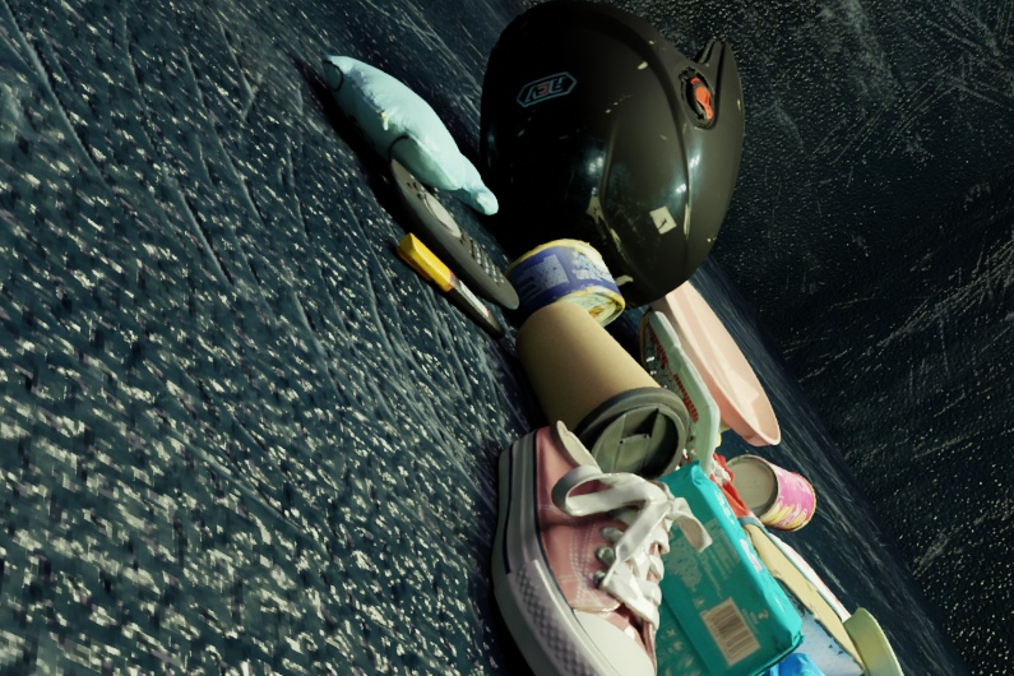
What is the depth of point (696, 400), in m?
1.043
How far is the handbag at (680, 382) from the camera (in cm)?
134.4
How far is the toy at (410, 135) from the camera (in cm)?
84.7
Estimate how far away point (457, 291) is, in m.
0.782
